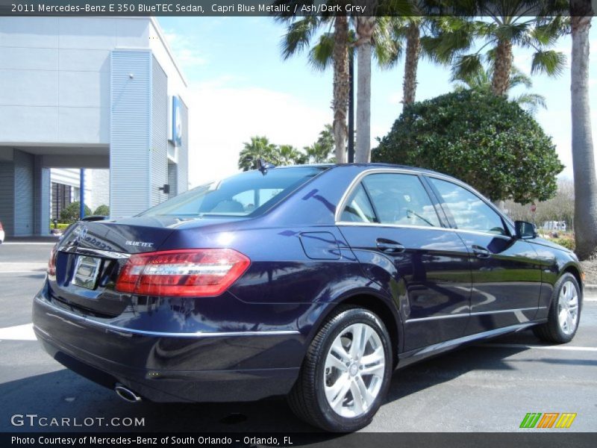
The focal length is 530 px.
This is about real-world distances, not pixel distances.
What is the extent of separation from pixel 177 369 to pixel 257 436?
0.84 metres

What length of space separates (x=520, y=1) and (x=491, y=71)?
4.54 metres

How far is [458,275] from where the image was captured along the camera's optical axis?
379cm

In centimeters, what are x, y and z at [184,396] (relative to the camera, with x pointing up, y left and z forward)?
(-84, 56, 258)

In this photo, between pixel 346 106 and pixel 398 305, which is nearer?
pixel 398 305

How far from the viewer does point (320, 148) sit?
39.6 meters

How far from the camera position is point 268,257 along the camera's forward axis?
2746mm

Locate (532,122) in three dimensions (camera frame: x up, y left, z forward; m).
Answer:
(2.44, -5.65, 12.73)

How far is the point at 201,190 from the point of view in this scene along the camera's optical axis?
4023 millimetres

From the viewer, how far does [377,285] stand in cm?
316

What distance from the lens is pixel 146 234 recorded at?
2.75 metres

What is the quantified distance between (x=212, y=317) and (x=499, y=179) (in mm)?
10969

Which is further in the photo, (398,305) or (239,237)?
(398,305)

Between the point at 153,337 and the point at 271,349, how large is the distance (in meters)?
0.59

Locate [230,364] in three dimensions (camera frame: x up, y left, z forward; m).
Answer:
(-0.70, 0.34, 2.61)

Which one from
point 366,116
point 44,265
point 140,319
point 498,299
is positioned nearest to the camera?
point 140,319

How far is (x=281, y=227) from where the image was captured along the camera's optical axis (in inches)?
114

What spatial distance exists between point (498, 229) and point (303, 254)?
240 centimetres

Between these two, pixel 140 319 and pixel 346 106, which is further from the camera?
pixel 346 106

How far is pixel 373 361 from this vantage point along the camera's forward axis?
3189 millimetres

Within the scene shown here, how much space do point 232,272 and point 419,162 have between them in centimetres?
1100

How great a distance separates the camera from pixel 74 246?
3.12 metres

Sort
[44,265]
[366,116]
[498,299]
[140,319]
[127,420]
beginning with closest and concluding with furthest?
[140,319]
[127,420]
[498,299]
[366,116]
[44,265]
